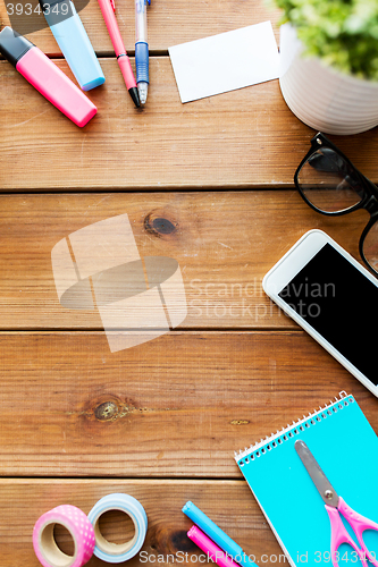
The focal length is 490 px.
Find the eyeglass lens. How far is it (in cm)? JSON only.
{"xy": [329, 182], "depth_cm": 39.4}
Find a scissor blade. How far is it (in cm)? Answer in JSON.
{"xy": [317, 474], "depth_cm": 38.7}
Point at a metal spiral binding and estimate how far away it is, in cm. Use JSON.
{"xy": [292, 430], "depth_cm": 39.6}
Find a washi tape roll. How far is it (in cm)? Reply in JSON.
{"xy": [136, 518], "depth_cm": 36.9}
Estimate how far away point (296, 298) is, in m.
0.398
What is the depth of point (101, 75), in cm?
40.0
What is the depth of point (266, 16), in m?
0.404
